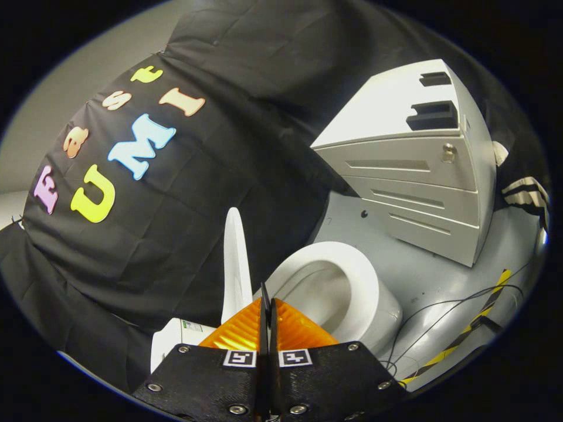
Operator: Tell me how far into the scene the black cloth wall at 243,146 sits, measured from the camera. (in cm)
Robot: 99.4 cm.
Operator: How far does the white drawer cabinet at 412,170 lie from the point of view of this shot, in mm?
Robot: 267 mm.
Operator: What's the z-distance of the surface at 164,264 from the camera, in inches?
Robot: 32.7 in.
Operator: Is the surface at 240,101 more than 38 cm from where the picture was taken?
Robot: Yes.
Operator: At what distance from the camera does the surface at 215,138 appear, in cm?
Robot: 93.0 cm.
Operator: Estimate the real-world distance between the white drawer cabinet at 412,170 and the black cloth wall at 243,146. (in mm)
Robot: 906 mm.
